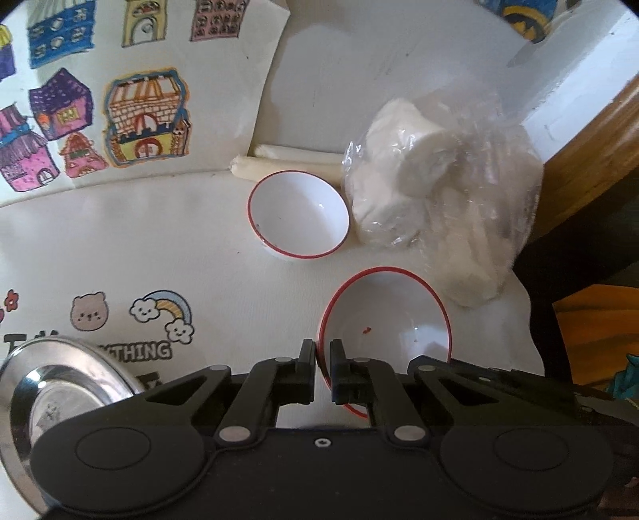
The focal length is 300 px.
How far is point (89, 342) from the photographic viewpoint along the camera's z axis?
0.609 feet

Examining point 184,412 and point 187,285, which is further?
point 187,285

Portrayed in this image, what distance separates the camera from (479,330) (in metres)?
0.310

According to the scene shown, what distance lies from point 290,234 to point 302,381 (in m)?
0.195

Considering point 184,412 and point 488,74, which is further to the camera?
point 488,74

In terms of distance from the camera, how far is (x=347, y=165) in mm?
254

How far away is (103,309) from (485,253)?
33.5 centimetres

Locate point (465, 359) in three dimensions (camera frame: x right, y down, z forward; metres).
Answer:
(0.155, 0.092, 0.289)

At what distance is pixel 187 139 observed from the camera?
23.7 cm

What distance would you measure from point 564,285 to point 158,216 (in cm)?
68.0

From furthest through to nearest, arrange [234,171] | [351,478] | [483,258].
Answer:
[234,171]
[483,258]
[351,478]

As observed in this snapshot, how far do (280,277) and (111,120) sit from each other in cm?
21.4

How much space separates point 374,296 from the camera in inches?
7.31

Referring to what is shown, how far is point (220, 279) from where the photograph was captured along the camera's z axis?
0.247 metres

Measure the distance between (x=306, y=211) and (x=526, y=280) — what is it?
386mm

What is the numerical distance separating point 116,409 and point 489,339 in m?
0.359

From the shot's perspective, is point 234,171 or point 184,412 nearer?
point 184,412

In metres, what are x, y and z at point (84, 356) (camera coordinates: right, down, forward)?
(-0.171, 0.058, 0.157)

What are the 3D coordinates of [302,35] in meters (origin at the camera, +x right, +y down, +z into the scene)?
(-0.016, -0.183, 0.174)

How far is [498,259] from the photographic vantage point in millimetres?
236

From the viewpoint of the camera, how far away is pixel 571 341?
46.6 centimetres

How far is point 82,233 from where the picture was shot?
0.215 metres

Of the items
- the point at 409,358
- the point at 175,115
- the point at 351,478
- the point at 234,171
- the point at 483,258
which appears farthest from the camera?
the point at 234,171
